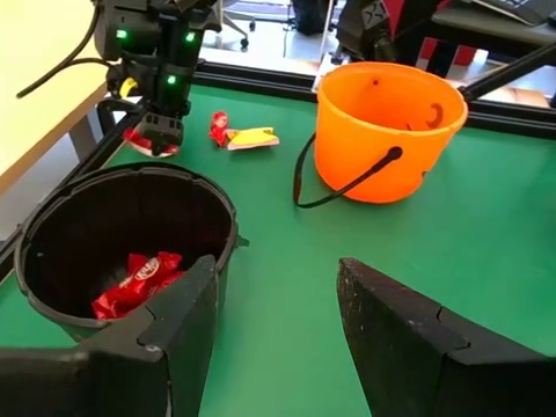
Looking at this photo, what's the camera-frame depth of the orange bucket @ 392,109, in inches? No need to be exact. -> About 22 inches.
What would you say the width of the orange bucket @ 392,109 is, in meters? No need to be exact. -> Approximately 0.16 meters.
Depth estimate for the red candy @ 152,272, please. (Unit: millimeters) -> 396 millimeters, roughly.
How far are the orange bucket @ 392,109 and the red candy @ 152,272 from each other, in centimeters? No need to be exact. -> roughly 42 centimeters
